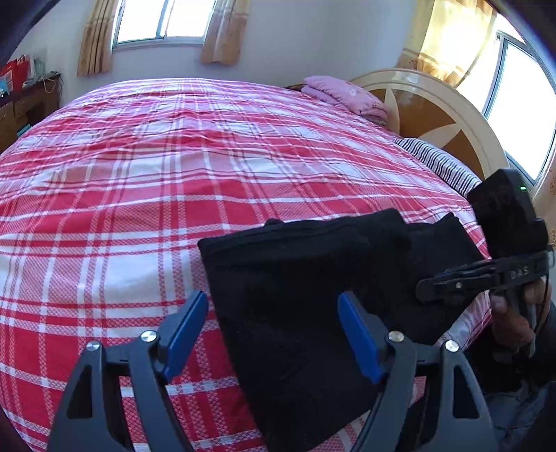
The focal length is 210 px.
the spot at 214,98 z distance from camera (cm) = 55.6
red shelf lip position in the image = Not found
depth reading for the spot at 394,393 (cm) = 4.2
